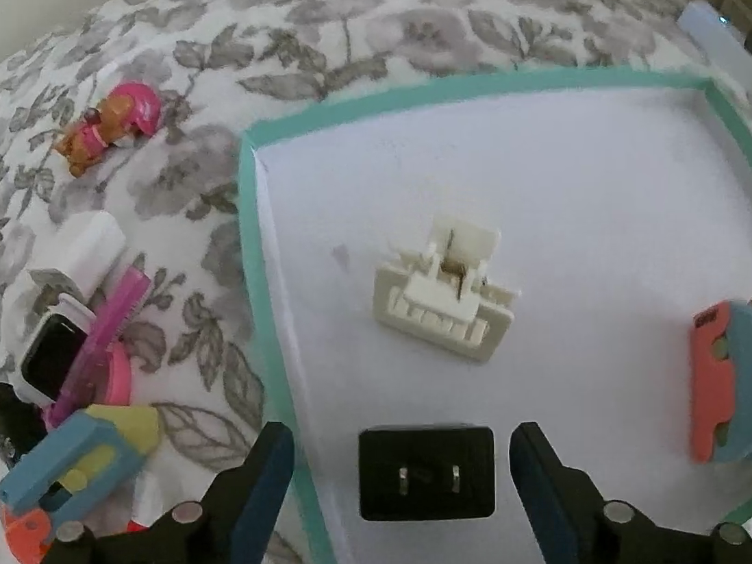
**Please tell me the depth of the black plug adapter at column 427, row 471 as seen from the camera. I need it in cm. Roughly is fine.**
11

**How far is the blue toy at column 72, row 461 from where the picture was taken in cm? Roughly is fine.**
13

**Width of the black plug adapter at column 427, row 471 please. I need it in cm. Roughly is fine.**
4

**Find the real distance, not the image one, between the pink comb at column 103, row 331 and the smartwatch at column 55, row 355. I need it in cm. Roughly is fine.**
3

